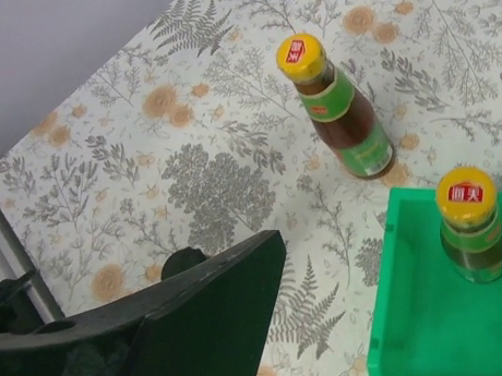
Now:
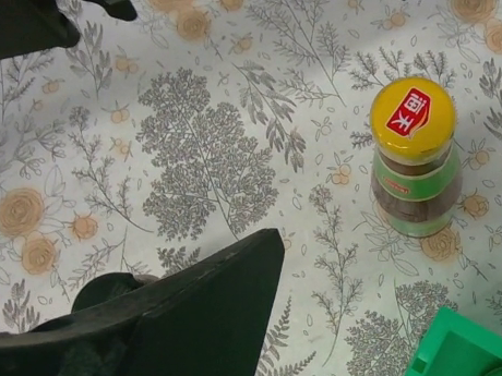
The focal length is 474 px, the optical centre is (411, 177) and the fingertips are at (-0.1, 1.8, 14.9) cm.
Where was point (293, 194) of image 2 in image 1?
[285, 189]
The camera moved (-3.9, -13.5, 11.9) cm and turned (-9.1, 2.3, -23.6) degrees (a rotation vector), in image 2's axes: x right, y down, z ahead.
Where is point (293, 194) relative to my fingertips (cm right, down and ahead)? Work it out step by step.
Match in image 1: (285, 189)
Lens distortion: small
Corrected for the turn = (285, 189) rotated by (9.1, -2.3, 23.6) degrees = (284, 58)
Shift in y = 58 − 194 = -136 px
Pixels from centre = 58 − 177 = -119 px
Depth = (focal length × move down − pixels from centre × move ahead) ÷ shift = (474 × (-13.5) − (-119) × 11.9) ÷ (-136) = (-6399 − (-1416.1)) ÷ (-136) = -4982.9 ÷ (-136) = 36.6 cm
Right of the camera = (x − centre x) × depth ÷ focal length = (293 − 411) × 36.6 ÷ 474 = -9.1 cm
Down from the camera = (y − centre y) × depth ÷ focal length = (194 − 177) × 36.6 ÷ 474 = 1.3 cm
Offset = (right, down, depth) − fingertips = (-9.1, 1.3, 36.6) − (-0.1, 1.8, 14.9) = (-9.0, -0.5, 21.7) cm
Would the fingertips close on that exact spot? no
